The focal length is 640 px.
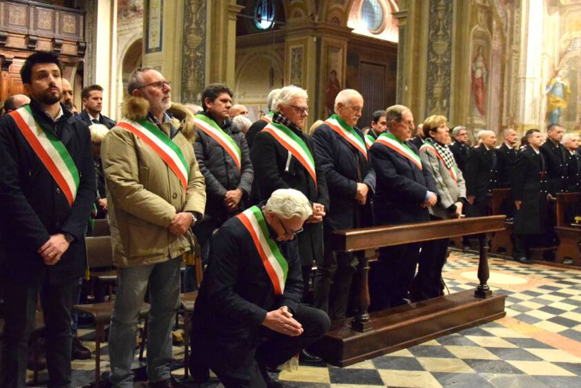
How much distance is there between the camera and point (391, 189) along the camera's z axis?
5.05m

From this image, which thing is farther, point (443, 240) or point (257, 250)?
point (443, 240)

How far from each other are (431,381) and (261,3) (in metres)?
14.8

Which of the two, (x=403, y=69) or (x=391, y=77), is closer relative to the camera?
(x=403, y=69)

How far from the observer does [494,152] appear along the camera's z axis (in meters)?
9.52

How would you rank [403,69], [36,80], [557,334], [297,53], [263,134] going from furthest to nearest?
[297,53] → [403,69] → [557,334] → [263,134] → [36,80]

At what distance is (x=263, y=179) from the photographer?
4.11m

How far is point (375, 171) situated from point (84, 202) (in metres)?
2.58

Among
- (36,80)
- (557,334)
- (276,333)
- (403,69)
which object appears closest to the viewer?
(36,80)

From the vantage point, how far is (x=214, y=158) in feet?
14.5

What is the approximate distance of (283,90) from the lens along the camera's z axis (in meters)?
4.34

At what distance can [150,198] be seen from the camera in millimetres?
3266

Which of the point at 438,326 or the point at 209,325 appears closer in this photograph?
the point at 209,325

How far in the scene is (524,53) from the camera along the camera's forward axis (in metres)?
17.5

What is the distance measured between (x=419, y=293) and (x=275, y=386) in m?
2.26

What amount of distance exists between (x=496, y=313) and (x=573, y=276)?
2704mm

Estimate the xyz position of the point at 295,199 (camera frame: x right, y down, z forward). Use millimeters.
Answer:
(26, 27, 3222)

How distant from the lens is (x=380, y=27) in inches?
695

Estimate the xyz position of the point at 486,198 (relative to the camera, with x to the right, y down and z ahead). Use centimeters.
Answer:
(284, 6, 924)

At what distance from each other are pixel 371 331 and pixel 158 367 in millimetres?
1538

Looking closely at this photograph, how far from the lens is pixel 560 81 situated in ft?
56.5

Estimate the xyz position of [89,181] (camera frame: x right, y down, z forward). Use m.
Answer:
(-0.99, -0.06, 3.17)

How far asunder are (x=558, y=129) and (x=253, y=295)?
6.61 m
